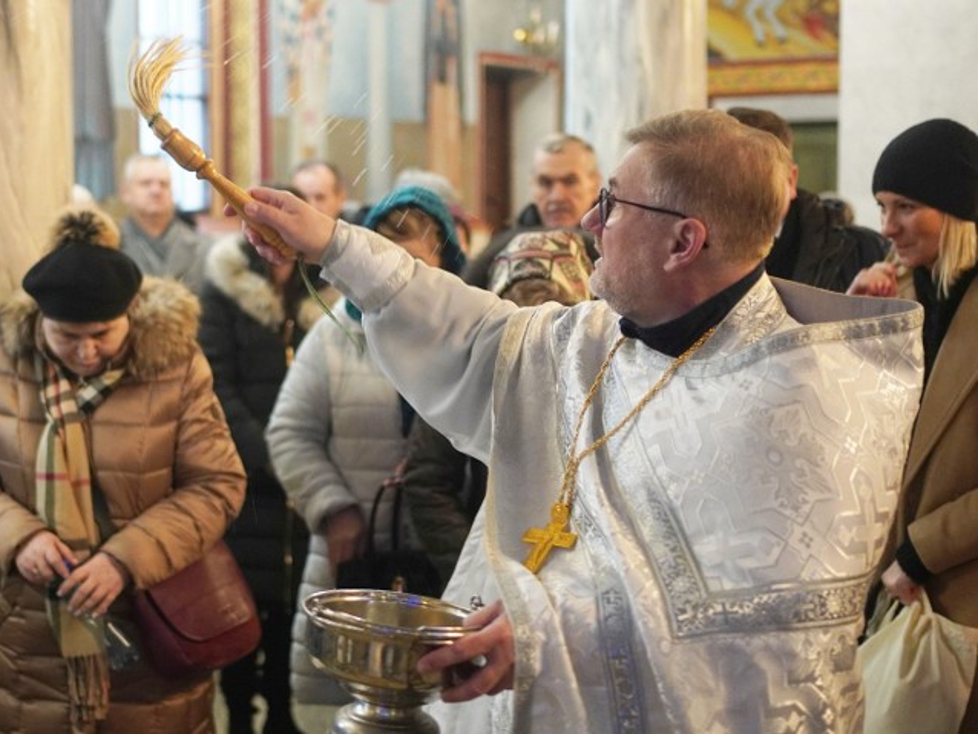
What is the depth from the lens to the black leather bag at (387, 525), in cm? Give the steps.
Opposite edges: (400, 469), (400, 591)
Real size across the line of sight ~ 29.6 cm
Size in the image = 591 - 469 = 122 px
Focal length ~ 1590 px
Depth = focal length * real size / size in the image = 1590 * 29.6 / 122 = 385.8 cm
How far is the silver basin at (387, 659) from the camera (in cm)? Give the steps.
Opposite edges: (306, 631), (467, 631)
Real size across the line of sight ~ 20.7 cm
Size in the image = 467 - 306 = 161 px
Depth = focal length * real size / size in the image = 1590 * 20.7 / 161 = 204.4 cm
